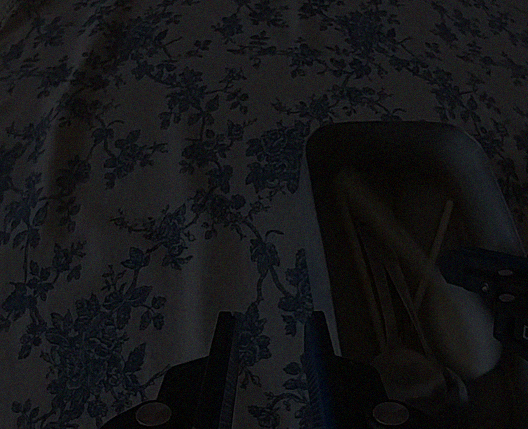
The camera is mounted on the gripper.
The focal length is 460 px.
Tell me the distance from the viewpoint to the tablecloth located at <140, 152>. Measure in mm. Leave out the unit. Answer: 335
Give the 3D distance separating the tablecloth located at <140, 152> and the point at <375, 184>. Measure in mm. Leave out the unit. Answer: 174
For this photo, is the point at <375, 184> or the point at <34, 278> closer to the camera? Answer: point at <34, 278>
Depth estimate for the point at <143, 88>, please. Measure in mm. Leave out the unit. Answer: 375
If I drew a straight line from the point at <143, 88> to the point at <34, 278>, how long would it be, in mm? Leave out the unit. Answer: 187
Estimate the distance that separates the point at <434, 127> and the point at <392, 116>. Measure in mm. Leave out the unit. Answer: 82
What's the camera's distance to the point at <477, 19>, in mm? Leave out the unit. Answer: 477
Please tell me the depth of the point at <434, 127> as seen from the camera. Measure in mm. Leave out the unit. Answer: 289
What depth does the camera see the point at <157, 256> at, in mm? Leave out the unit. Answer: 287
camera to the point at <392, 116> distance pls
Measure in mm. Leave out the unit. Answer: 367
